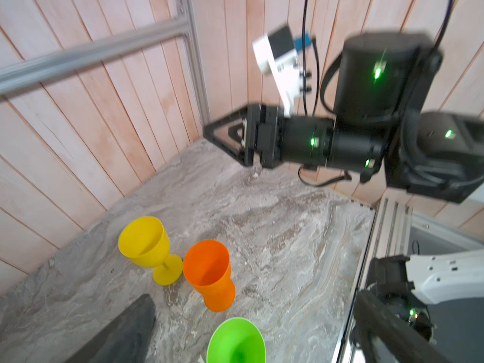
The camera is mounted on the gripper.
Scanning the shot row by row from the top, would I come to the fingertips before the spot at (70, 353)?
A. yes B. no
A
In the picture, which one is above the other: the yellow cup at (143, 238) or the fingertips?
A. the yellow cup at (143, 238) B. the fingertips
A
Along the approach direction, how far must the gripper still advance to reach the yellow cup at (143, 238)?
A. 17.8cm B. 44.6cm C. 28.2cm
C
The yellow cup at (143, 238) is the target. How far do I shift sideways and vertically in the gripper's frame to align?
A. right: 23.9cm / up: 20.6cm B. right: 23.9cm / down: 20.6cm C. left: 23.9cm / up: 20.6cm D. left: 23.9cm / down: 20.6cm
D
